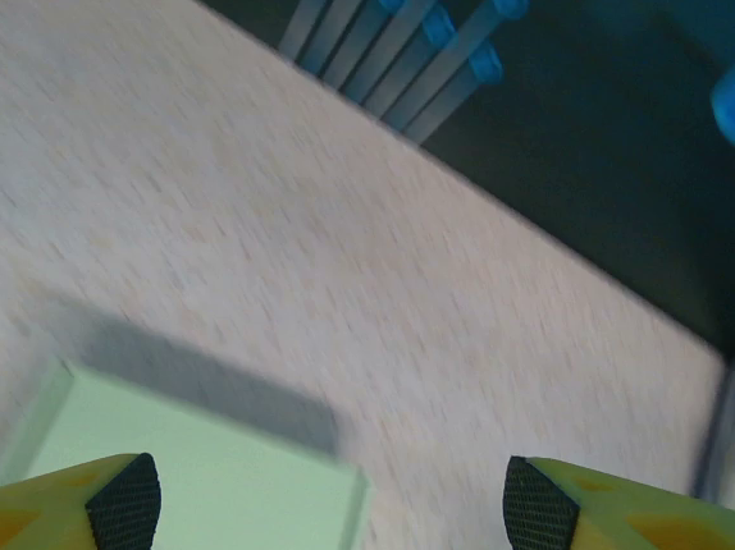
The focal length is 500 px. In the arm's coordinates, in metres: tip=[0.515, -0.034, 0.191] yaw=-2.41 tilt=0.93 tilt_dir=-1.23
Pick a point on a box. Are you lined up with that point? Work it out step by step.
Box: pixel (224, 504)
Spot straight below the gripper: (187, 483)
Gap right in the picture ~ 0.017 m
Gap up in the picture ~ -0.008 m
Picture right, in the arm's axes = (cos(yaw), sin(yaw)) = (cos(-2.41), sin(-2.41)) = (-0.744, -0.668)
Picture up, in the arm's axes = (-sin(yaw), cos(yaw)) = (0.668, -0.744)
Move = gap right * picture right + gap up * picture up = 0.017 * (-0.744, -0.668) + (-0.008) * (0.668, -0.744) = (-0.018, -0.005) m
Goal = tip + move = (0.515, -0.034) + (-0.018, -0.005) = (0.497, -0.039) m
Distance to move = sqrt((-0.018)**2 + (-0.005)**2) = 0.019 m
Lined up (within 0.02 m)? 0.019 < 0.02, so yes
